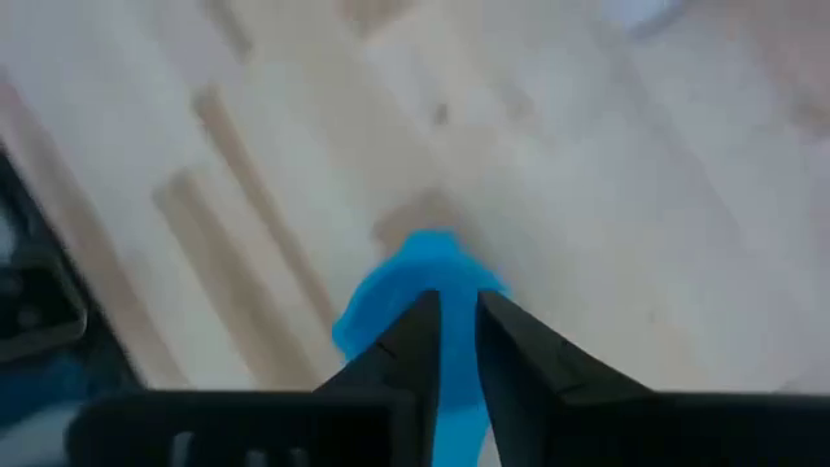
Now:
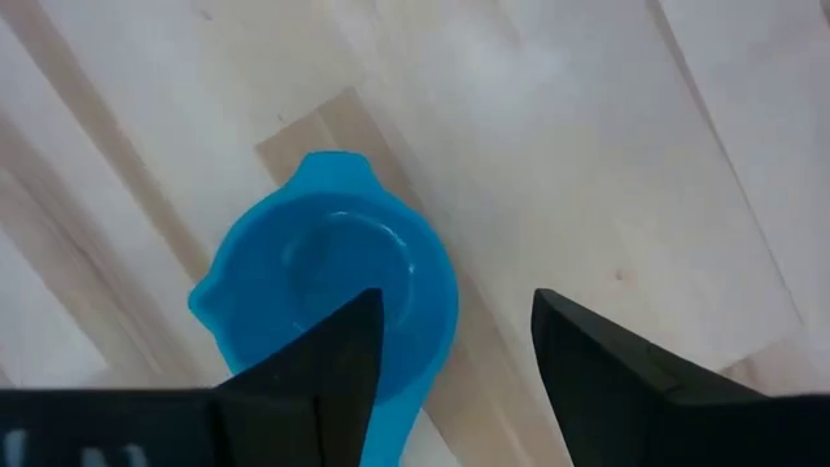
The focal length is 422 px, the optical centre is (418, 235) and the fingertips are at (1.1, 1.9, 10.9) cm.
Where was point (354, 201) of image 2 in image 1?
[443, 263]
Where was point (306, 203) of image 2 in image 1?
[411, 266]
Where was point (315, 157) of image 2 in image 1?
[417, 233]
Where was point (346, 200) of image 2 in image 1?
[438, 262]
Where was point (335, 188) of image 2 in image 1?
[432, 256]
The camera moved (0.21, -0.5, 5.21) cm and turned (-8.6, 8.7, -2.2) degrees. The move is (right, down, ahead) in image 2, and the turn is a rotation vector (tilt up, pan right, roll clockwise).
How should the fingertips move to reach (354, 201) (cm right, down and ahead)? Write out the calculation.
Same point in image 1: (443, 263)
Lens distortion: small
Without the rotation = (443, 263) rotated by (8.6, -8.7, 2.2) degrees = (379, 199)
Parallax in x = 379 − 354 = 25 px
Pixels from centre = 379 − 418 = -39 px
Depth = (focal length × move right − pixels from centre × move ahead) / parallax = (422 × 0.21 − (-39) × 5.21) / 25 = (88.62 − (-203.19)) / 25 = 291.81 / 25 = 11.7 cm
Right of the camera = (x − centre x) × depth / focal length = (354 − 418) × 11.7 / 422 = -1.8 cm
Down from the camera = (y − centre y) × depth / focal length = (201 − 235) × 11.7 / 422 = -0.9 cm
Offset = (right, down, depth) − fingertips = (-1.8, -0.9, 11.7) − (1.1, 1.9, 10.9) = (-2.9, -2.8, 0.8) cm
Between the fingers? no
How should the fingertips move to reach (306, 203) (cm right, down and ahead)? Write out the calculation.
Same point in image 1: (411, 266)
Lens distortion: small
Without the rotation = (411, 266) rotated by (8.6, -8.7, 2.2) degrees = (346, 201)
Parallax in x = 346 − 306 = 40 px
Pixels from centre = 346 − 418 = -72 px
Depth = (focal length × move right − pixels from centre × move ahead) / parallax = (422 × 0.21 − (-72) × 5.21) / 40 = (88.62 − (-375.12)) / 40 = 463.74 / 40 = 11.6 cm
Right of the camera = (x − centre x) × depth / focal length = (306 − 418) × 11.6 / 422 = -3.1 cm
Down from the camera = (y − centre y) × depth / focal length = (203 − 235) × 11.6 / 422 = -0.9 cm
Offset = (right, down, depth) − fingertips = (-3.1, -0.9, 11.6) − (1.1, 1.9, 10.9) = (-4.2, -2.8, 0.7) cm
Between the fingers? no
